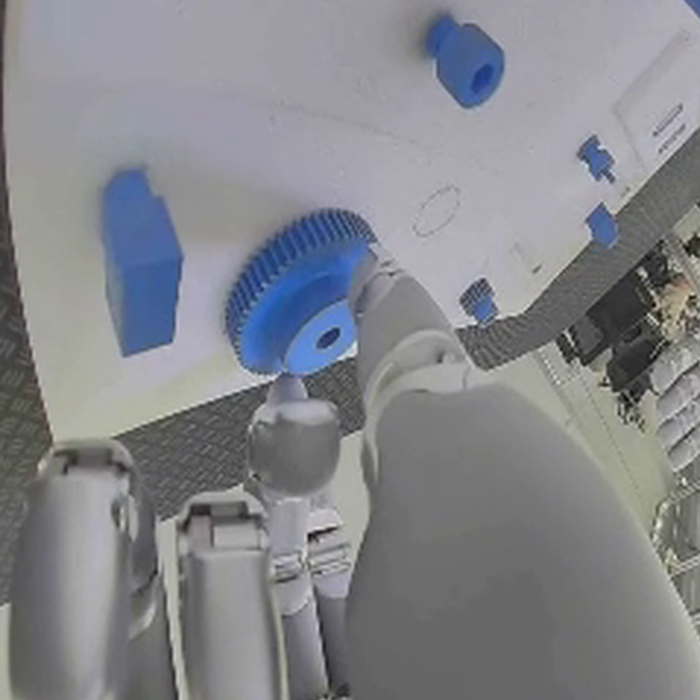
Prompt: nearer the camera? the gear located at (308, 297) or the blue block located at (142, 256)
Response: The blue block.

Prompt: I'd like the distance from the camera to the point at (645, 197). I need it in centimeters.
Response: 32.7 centimeters.

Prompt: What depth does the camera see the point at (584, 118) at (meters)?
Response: 0.163 meters.

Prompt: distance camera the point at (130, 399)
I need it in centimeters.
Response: 13.4 centimeters.

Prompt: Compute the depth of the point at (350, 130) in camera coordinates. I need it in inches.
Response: 4.2 inches.

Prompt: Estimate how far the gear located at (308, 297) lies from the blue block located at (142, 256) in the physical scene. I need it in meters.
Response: 0.062 meters.

